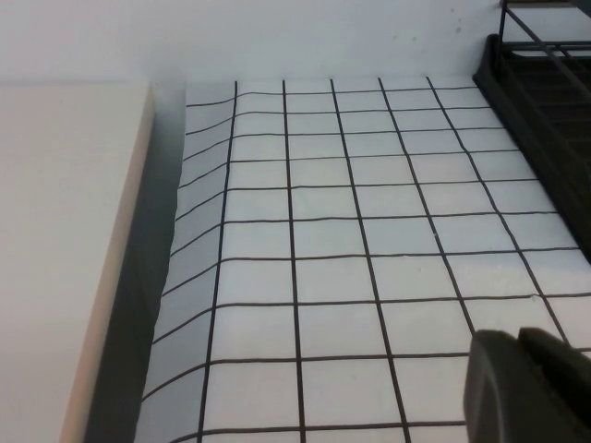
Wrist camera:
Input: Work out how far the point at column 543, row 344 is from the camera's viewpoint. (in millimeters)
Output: About 104 millimetres from the camera.
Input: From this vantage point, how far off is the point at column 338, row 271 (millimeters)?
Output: The depth is 387 millimetres.
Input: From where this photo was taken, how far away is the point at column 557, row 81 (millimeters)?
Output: It's roughly 564 millimetres from the lens.
